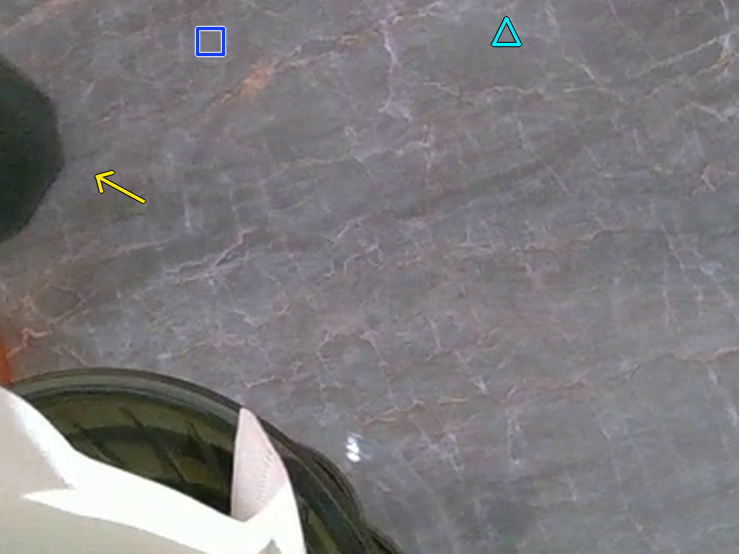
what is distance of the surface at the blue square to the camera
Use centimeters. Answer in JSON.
{"answer_cm": 36.6}
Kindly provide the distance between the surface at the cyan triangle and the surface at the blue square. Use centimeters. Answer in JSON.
{"answer_cm": 13.4}
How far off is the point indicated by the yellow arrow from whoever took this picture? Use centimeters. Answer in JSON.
{"answer_cm": 35.5}
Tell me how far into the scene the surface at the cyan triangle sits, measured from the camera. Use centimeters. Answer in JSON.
{"answer_cm": 34.6}
